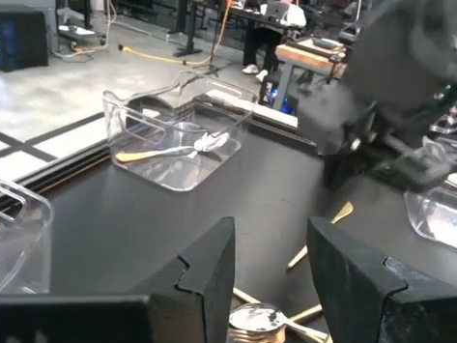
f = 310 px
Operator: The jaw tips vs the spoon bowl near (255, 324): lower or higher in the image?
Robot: The jaw tips are higher in the image.
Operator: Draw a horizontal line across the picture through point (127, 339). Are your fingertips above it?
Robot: Yes.
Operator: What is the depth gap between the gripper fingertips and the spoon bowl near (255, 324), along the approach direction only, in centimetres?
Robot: Looks like 13.4 cm.
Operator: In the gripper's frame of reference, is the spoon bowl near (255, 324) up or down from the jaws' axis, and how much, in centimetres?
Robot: Looks like 17.7 cm down.
